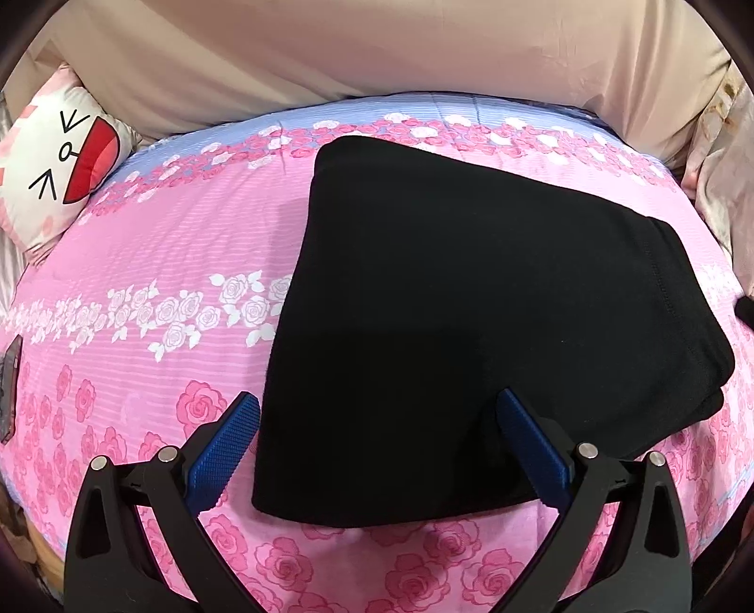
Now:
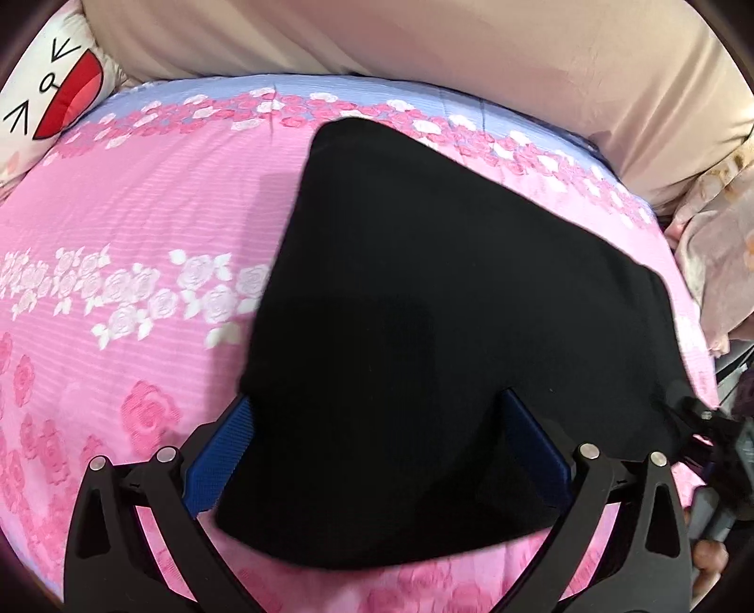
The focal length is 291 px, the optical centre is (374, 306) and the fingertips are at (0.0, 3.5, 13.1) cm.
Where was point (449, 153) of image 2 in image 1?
[446, 151]
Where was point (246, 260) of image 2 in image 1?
[275, 273]
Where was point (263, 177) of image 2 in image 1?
[283, 204]
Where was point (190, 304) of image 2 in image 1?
[231, 315]
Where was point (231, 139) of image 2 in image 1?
[249, 177]
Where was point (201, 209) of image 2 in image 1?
[233, 239]
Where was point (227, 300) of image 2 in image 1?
[262, 307]
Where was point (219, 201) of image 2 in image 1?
[248, 230]
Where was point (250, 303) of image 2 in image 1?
[280, 307]
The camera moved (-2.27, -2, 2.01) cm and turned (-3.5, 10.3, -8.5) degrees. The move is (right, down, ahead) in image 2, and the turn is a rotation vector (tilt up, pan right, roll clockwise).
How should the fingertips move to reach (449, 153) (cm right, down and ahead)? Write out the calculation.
Same point in image 1: (446, 151)
Lens distortion: too large to triangulate
Depth ≈ 27.6 cm
Right of the camera ≈ 8.2 cm
Down from the camera ≈ -16.7 cm
From the fingertips = (right, down, depth) - fingertips = (8.2, -16.7, 27.6) - (0.0, 3.5, 13.1) = (8.2, -20.2, 14.5) cm
Between the fingers? no
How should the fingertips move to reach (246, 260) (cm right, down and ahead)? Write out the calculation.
Same point in image 1: (275, 273)
Lens distortion: small
With the camera's turn undone = (275, 273) rotated by (3.5, -10.3, 8.5) degrees = (219, 232)
Disparity in y = 232 - 260 = -28 px
Pixels from centre = 232 - 306 = -74 px
Depth = (focal length × move down - pixels from centre × move ahead) / disparity = (291 × (-2) - (-74) × 2.01) / (-28) = (-582 - (-148.74)) / (-28) = -433.26 / (-28) = 15.5 cm
Right of the camera ≈ -7.4 cm
Down from the camera ≈ -2.7 cm
From the fingertips = (right, down, depth) - fingertips = (-7.4, -2.7, 15.5) - (0.0, 3.5, 13.1) = (-7.4, -6.2, 2.4) cm
Between the fingers? no
